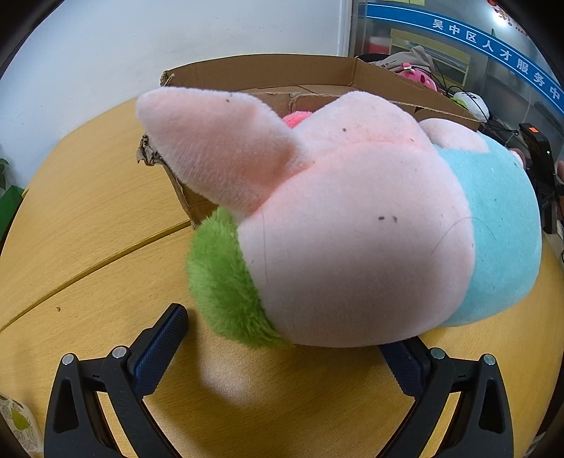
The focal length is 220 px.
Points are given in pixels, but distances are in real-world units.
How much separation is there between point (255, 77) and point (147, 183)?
11.60 inches

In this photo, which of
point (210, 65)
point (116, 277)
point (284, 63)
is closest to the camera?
point (116, 277)

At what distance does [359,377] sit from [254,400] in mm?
57

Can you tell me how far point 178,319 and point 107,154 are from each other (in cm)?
32.6

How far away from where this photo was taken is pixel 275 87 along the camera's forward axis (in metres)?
0.352

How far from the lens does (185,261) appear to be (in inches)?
5.45

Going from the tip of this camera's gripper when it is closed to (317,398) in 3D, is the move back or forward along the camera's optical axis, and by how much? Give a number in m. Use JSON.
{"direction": "back", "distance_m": 0.040}

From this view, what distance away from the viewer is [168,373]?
0.095m

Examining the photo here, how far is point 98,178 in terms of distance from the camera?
0.207 metres

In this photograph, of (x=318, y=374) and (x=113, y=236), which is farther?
(x=113, y=236)

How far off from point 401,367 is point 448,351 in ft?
0.240

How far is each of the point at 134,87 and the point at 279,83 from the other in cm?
62.6

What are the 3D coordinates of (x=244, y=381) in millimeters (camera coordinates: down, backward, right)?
(73, -96, -18)

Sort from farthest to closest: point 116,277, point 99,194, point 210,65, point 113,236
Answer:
point 210,65 > point 99,194 > point 113,236 > point 116,277

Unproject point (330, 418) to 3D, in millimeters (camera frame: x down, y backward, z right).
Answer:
(91, -83, 27)

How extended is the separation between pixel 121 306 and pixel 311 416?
137 mm

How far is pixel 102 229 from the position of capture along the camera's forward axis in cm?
15.4

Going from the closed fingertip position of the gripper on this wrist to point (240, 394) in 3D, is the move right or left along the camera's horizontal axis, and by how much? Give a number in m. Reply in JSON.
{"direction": "left", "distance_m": 0.020}

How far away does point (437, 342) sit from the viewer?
10.2 cm

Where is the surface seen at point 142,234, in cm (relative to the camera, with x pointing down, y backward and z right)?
(-0.7, -15.1, -11.0)

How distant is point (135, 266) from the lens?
0.135m

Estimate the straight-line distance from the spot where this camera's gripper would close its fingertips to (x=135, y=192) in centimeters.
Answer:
17.6

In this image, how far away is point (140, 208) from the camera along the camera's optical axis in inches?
6.62

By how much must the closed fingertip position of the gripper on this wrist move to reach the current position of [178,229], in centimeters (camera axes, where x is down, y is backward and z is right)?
(-4.5, -2.4, -7.7)

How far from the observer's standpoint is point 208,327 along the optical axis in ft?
0.373

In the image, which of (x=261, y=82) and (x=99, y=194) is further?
(x=261, y=82)
